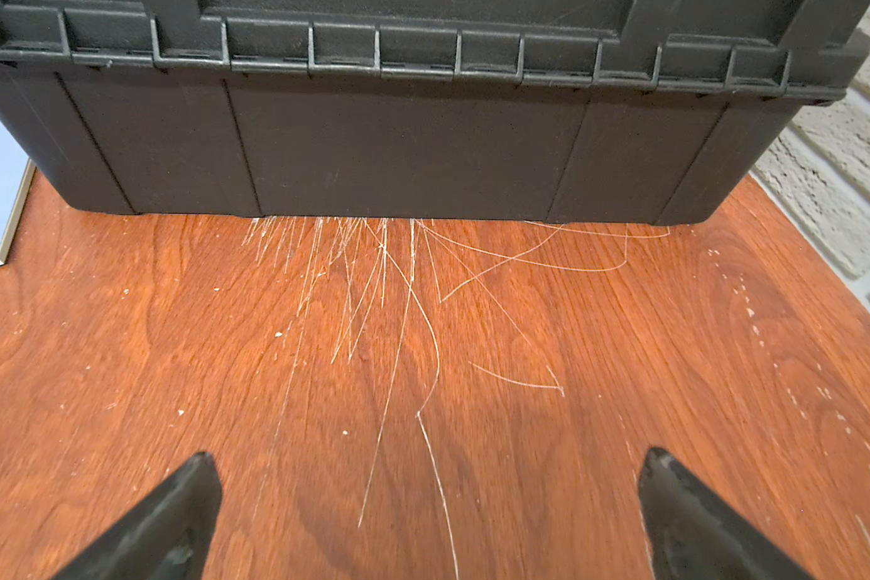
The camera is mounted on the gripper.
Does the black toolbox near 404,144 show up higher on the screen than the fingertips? Yes.
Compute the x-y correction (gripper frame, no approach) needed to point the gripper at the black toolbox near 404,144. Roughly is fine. Left 0.02 m, then up 0.03 m.
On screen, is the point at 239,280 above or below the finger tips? Above.
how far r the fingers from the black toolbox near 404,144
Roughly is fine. 0.15 m.
